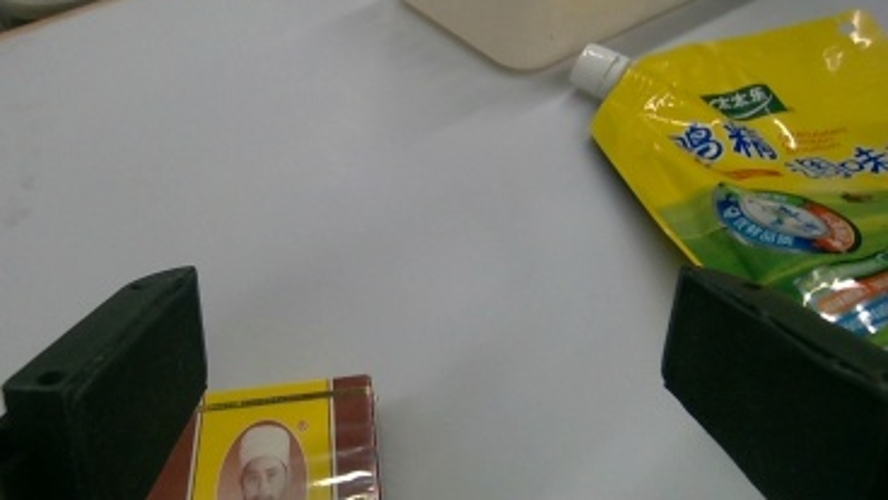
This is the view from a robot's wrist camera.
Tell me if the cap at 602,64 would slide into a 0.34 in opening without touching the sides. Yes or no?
No
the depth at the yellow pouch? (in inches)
Approximately 8.9 in
